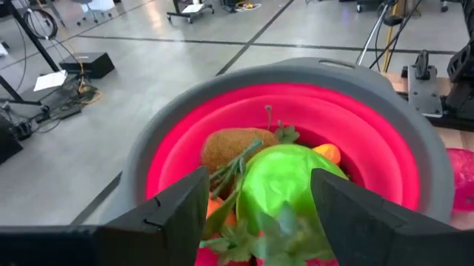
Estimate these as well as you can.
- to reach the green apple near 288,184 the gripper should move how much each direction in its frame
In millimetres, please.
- Right by 17 mm; down by 16 mm; forward by 20 mm
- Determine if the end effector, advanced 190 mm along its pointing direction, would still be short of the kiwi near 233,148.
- No
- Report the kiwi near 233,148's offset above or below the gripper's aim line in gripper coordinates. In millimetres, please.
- Down by 20 mm
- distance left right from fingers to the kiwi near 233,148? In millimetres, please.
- Left by 15 mm
